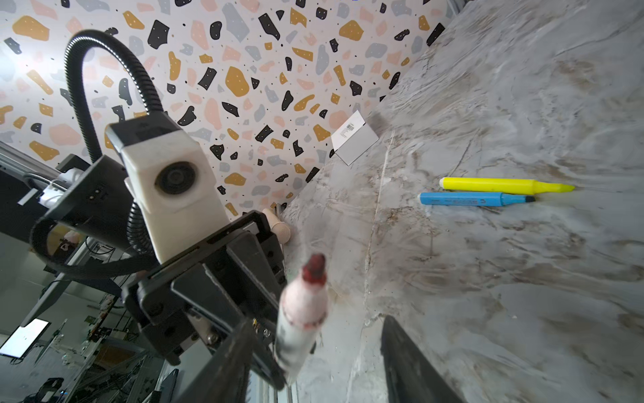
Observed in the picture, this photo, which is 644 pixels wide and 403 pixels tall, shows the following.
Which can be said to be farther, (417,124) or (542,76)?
(417,124)

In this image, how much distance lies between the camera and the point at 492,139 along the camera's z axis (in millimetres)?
299

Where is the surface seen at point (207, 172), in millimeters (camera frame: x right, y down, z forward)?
(-66, -16, 135)

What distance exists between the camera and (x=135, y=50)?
0.524 metres

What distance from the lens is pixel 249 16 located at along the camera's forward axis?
0.535 meters

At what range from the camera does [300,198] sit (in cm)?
64.1

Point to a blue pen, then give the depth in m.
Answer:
(470,200), 0.263 m

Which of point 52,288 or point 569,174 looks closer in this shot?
point 569,174

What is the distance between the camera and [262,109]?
623mm

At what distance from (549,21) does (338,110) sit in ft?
1.414

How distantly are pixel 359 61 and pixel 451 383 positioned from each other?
65.2 centimetres

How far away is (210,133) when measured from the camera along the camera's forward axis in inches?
24.64

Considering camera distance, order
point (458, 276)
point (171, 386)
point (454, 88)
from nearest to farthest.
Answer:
1. point (458, 276)
2. point (454, 88)
3. point (171, 386)

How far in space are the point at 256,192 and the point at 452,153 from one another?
55.4 centimetres

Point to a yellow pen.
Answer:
[501,184]

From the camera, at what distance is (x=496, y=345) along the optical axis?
0.191 meters

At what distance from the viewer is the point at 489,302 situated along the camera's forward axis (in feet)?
0.688

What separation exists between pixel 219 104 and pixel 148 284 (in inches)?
22.42

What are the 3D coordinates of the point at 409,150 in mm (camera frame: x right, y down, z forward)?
(167, -84, 410)
